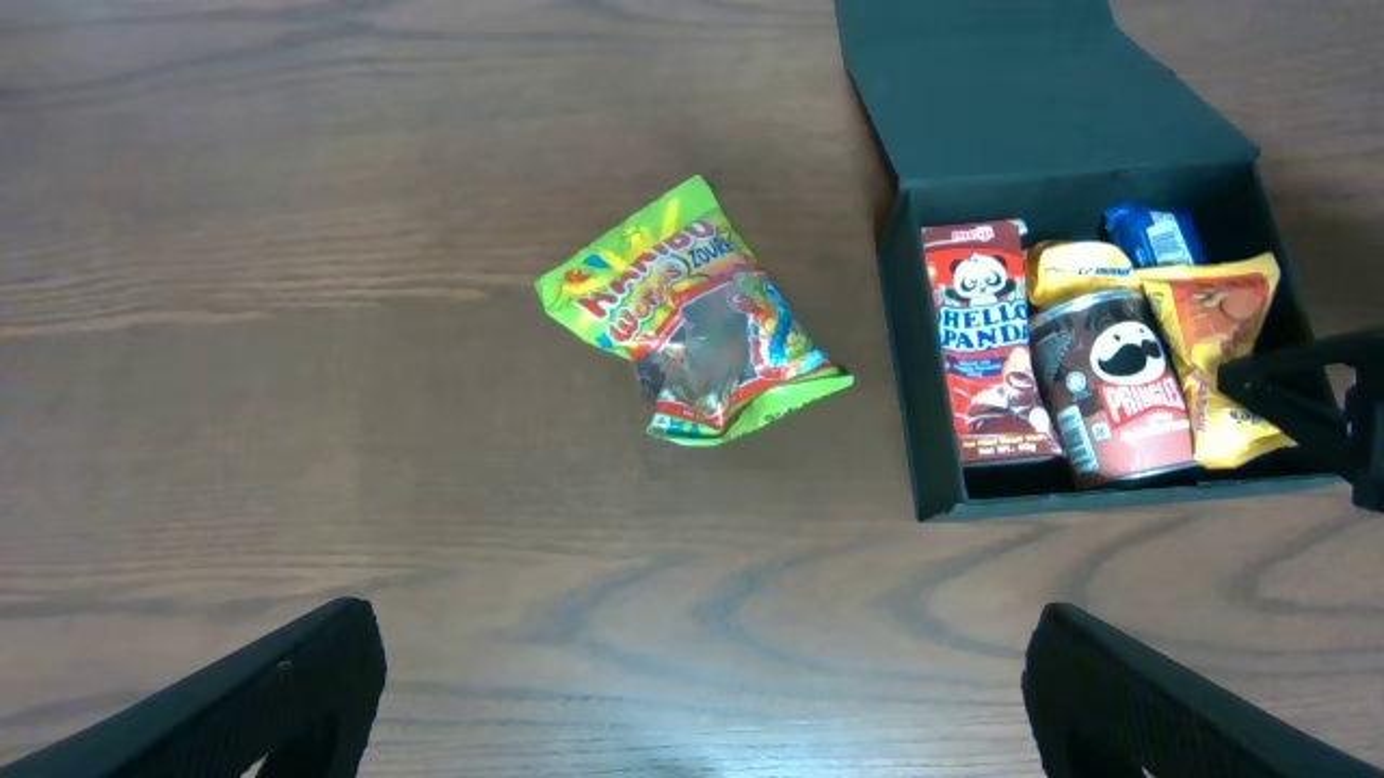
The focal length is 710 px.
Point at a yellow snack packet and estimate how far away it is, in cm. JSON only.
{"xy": [1207, 299], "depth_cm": 37.0}
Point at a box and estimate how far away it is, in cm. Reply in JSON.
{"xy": [1041, 126], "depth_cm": 42.2}
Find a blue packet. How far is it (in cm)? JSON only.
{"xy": [1151, 234], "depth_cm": 41.4}
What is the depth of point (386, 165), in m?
0.520
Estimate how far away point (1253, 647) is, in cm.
38.9
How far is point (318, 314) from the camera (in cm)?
48.8
